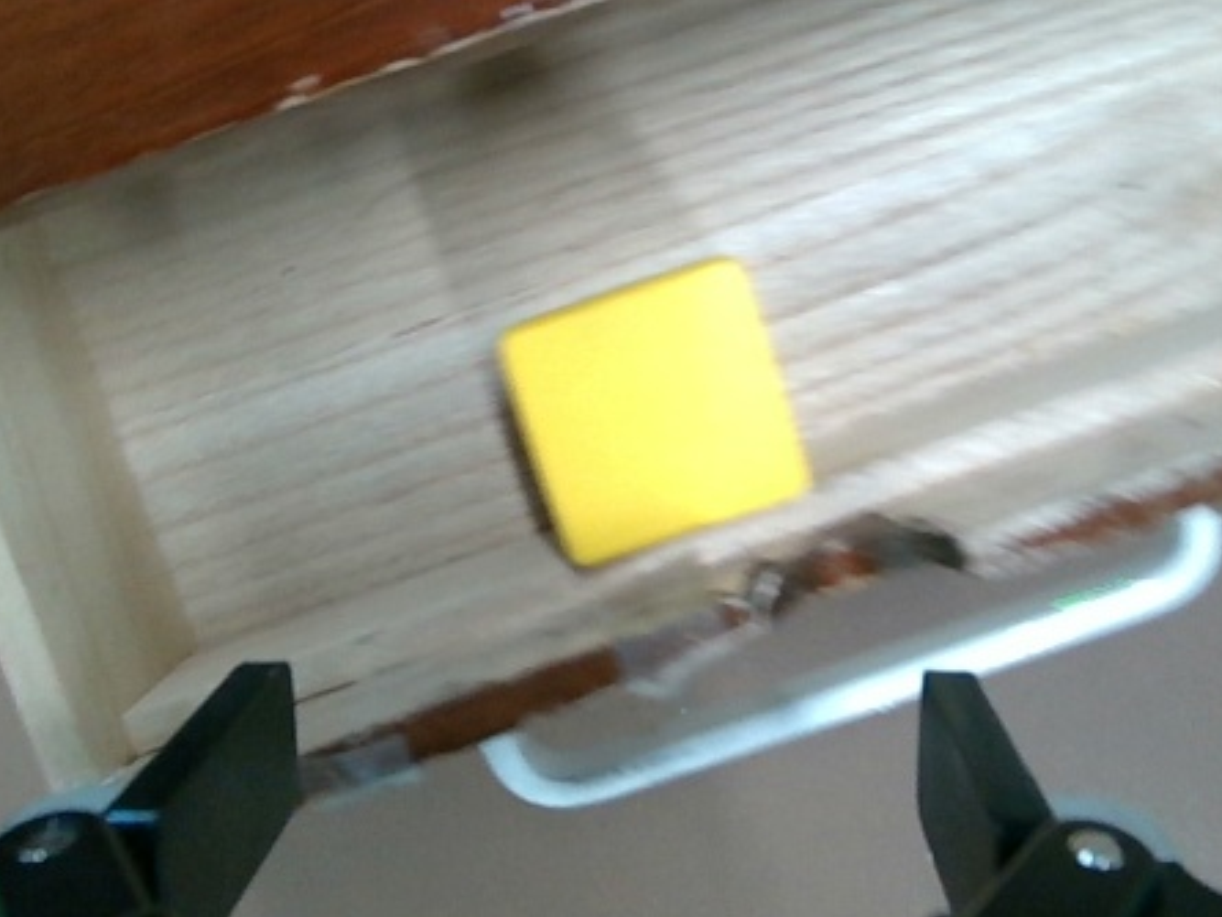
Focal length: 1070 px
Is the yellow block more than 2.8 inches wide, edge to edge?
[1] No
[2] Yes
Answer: 1
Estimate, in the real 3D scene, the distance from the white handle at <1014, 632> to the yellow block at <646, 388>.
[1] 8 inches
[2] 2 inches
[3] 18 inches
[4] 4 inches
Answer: 4
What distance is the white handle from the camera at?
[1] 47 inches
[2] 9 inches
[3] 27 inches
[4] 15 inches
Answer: 2
